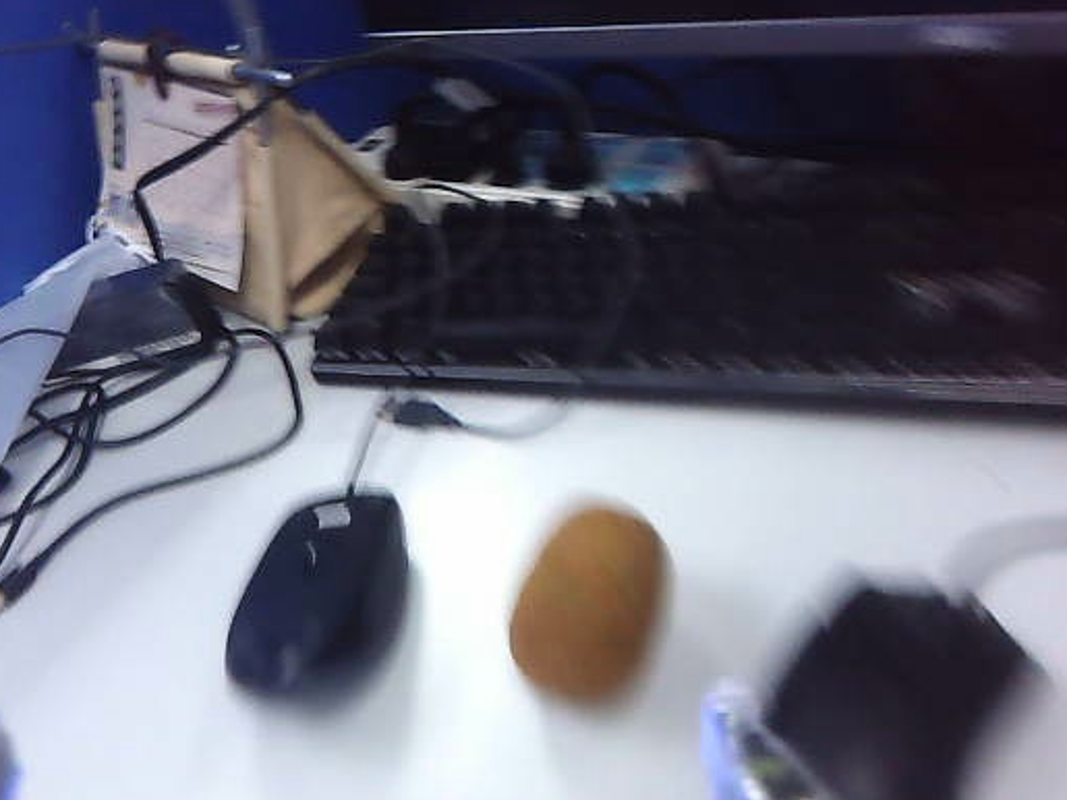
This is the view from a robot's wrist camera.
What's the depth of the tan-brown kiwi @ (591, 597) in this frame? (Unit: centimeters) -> Around 31 cm.
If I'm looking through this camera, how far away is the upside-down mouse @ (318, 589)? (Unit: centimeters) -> Around 35 cm.
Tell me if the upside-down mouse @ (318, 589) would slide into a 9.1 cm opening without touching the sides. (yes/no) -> Yes.
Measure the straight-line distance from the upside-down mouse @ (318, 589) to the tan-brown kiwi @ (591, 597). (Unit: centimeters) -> Around 11 cm.
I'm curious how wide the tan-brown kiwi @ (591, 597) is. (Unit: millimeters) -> Around 48 mm.
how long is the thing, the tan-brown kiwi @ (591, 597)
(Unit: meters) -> Around 0.07 m.
